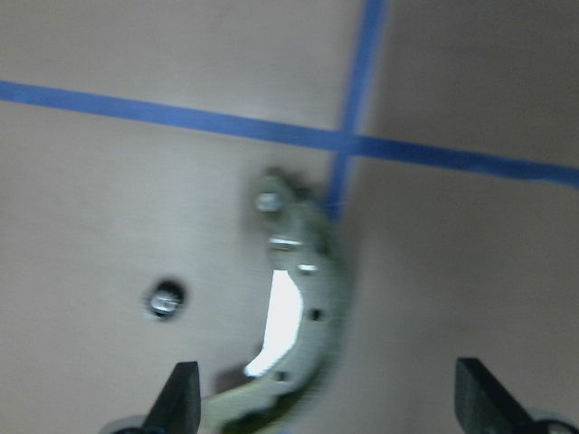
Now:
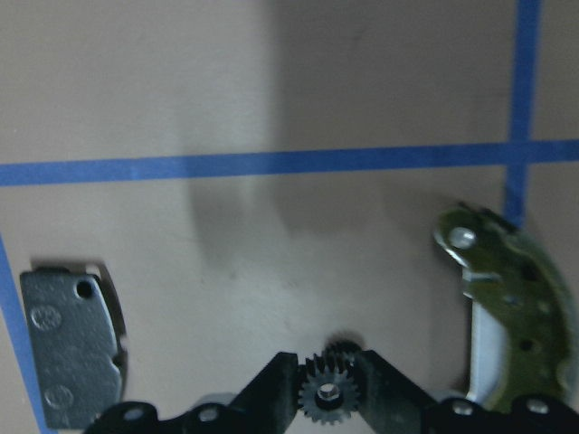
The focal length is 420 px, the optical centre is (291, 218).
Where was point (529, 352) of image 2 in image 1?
[316, 321]
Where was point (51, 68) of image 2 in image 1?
out of view
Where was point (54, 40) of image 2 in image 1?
out of view
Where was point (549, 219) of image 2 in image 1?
[366, 212]
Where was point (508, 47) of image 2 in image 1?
[346, 48]
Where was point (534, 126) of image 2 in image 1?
[360, 123]
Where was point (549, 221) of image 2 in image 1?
[365, 215]
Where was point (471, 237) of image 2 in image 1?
[276, 201]
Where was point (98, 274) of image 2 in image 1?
out of view
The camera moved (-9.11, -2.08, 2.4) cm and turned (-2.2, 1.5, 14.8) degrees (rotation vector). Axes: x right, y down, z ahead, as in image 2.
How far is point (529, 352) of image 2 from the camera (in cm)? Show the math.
Match in image 1: (316, 321)
Lens distortion: small
With the camera's turn undone = (316, 321) rotated by (2.2, -1.5, -14.8) degrees = (328, 296)
Parallax in x = 328 − 529 = -201 px
Pixels from centre = 328 − 291 = 37 px
Depth = (focal length × move right − pixels from centre × move ahead) / parallax = (420 × (-9.11) − 37 × 2.4) / (-201) = (-3826.2 − 88.8) / (-201) = -3915 / (-201) = 19.5 cm
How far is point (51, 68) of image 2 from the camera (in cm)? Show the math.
Match in image 1: out of view, so can't triangulate
Depth ≈ 17.0 cm
